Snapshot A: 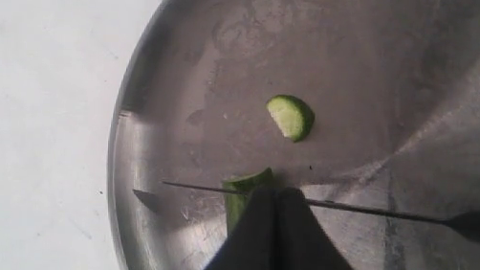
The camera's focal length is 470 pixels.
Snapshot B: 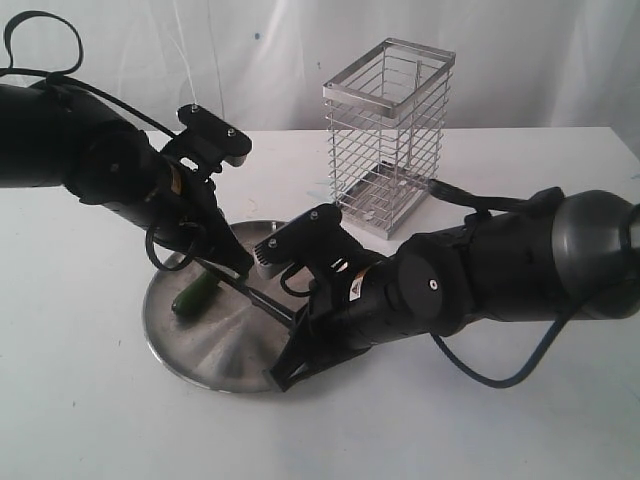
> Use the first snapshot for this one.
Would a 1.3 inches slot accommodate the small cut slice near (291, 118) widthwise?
Yes
